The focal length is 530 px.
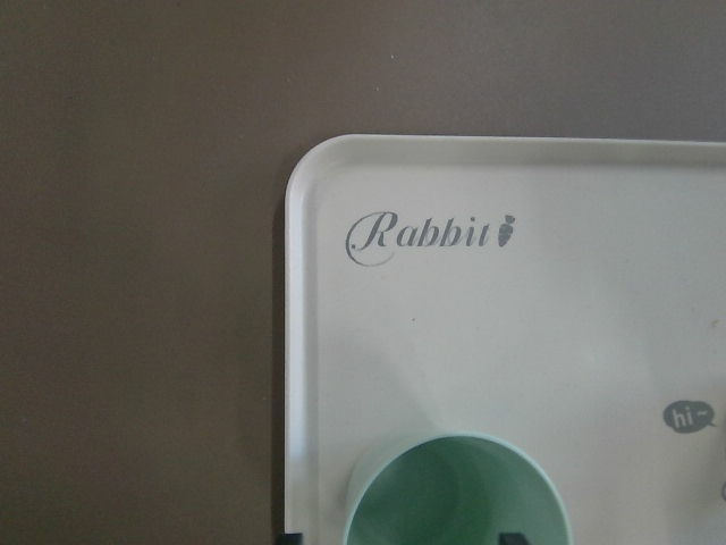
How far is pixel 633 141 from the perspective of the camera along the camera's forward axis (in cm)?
28.0

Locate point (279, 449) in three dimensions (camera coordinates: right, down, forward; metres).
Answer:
(-0.039, 0.080, 0.244)

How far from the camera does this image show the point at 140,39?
267 mm

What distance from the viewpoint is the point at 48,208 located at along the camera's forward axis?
25.0 cm

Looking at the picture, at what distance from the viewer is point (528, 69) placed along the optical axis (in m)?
0.29

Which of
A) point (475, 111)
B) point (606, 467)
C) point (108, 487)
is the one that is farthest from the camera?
point (475, 111)

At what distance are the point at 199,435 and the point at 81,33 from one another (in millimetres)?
207

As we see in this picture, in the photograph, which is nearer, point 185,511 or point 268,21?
point 185,511

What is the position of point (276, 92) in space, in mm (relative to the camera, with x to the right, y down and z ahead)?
(-45, -94, 271)

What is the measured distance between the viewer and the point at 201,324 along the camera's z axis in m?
0.25

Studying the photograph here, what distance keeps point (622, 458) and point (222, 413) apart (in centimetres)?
19.5

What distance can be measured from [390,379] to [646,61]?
0.23m

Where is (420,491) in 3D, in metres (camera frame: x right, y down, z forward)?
(0.026, 0.099, 0.243)

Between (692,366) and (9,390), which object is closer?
(9,390)

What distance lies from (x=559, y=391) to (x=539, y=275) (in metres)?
0.06

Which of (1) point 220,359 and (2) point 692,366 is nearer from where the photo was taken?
(1) point 220,359

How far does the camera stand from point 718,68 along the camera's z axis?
0.30 metres

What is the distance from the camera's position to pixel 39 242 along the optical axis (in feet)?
0.81

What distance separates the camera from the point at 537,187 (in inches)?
10.90

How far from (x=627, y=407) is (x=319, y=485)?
157 millimetres

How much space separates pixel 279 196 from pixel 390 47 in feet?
0.34

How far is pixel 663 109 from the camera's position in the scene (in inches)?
11.60

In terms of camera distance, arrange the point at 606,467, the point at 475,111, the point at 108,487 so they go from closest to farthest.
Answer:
the point at 108,487, the point at 606,467, the point at 475,111
